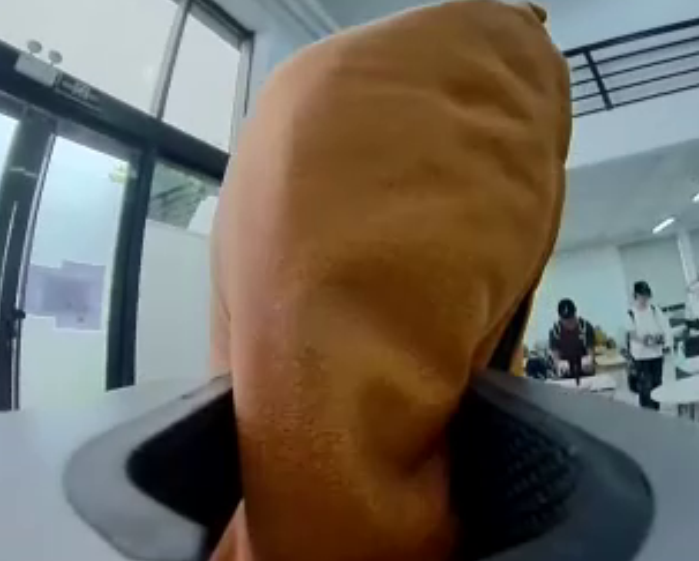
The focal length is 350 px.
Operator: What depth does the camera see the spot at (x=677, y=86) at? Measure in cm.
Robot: Roughly 233.2 cm.
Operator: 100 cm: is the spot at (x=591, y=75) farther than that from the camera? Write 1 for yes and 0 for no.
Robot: 1
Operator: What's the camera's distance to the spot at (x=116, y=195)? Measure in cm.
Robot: Maybe 219.3 cm.
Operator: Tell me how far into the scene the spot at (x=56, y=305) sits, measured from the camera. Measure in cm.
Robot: Around 183.8 cm.
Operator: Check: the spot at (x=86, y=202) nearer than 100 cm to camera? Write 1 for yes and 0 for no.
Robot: 0
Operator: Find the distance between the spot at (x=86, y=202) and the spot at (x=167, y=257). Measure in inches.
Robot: 29.1 in
